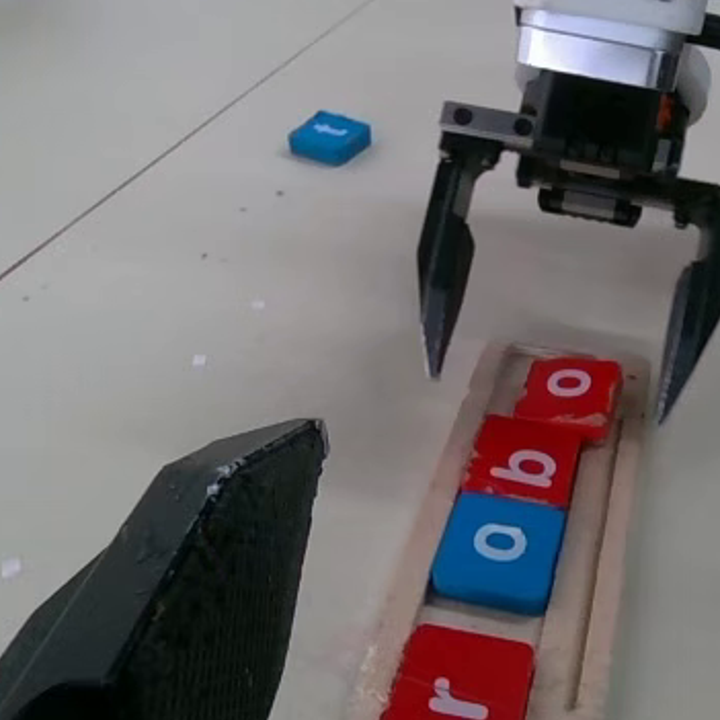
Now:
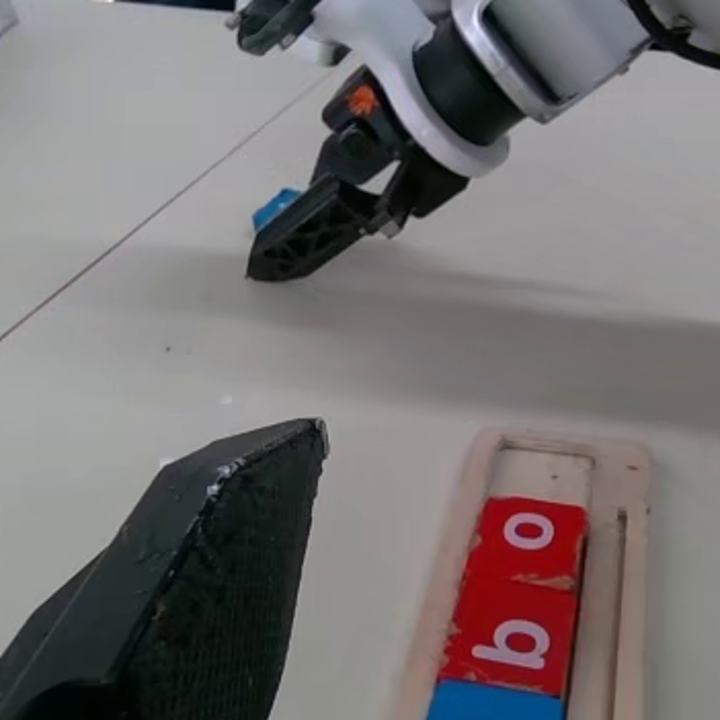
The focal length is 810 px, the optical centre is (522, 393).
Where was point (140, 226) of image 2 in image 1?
[182, 140]
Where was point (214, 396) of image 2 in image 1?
[246, 298]
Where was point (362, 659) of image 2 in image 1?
[370, 531]
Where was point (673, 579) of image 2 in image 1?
[662, 481]
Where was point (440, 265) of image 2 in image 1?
hidden
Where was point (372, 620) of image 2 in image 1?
[381, 499]
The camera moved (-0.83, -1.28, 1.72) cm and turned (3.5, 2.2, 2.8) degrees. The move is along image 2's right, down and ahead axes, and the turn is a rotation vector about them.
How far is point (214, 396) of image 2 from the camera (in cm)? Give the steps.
In image 1: (246, 298)
Lens distortion: small
Corrected for the turn = (246, 298) rotated by (-3.5, -2.2, -2.8) degrees = (209, 361)
Disparity in y = 361 - 396 = -35 px
Pixels from centre = 361 - 393 = -32 px
Depth = (focal length * move down - pixels from centre * move ahead) / disparity = (810 * (-1.28) - (-32) * 1.72) / (-35) = (-1036.8 - (-55.04)) / (-35) = -981.76 / (-35) = 28.1 cm
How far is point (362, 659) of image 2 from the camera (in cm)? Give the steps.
In image 1: (370, 531)
Lens distortion: small
Corrected for the turn = (370, 531) rotated by (-3.5, -2.2, -2.8) degrees = (344, 592)
Disparity in y = 592 - 659 = -67 px
Pixels from centre = 592 - 393 = 199 px
Depth = (focal length * move down - pixels from centre * move ahead) / disparity = (810 * (-1.28) - 199 * 1.72) / (-67) = (-1036.8 - 342.28) / (-67) = -1379.08 / (-67) = 20.6 cm
